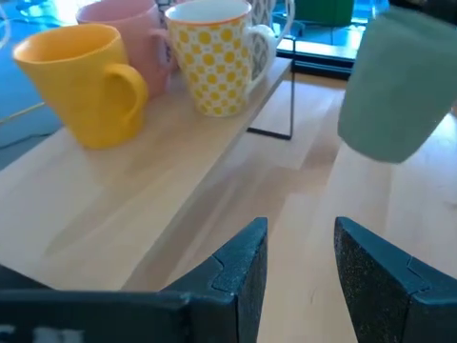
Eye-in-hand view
<question>Which side of the frame, left or right, would you cut away to lose the yellow mug near (55, 65) while keeping the pink mug near (138, 25)?</question>
<answer>left</answer>
<question>After rotating the image a quarter turn to the right, would the pink mug near (138, 25) sit below or above the yellow mug near (55, 65)?</question>
<answer>below</answer>
